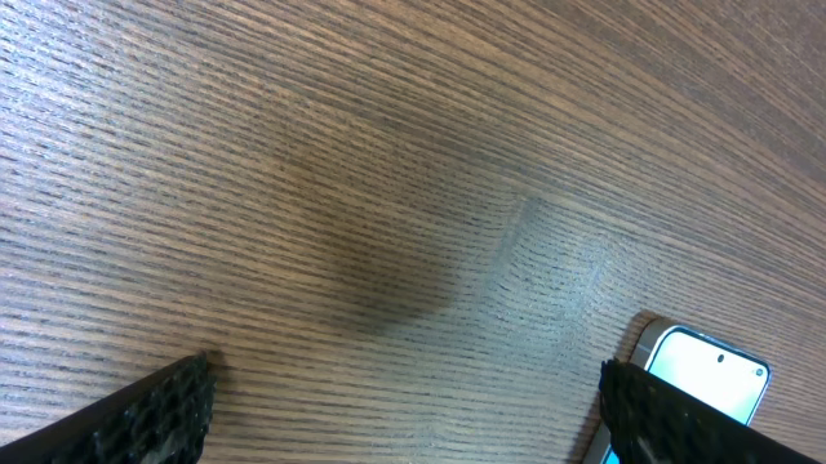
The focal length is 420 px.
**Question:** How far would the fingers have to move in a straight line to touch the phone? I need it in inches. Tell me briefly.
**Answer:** 5.0 inches from the fingertips.

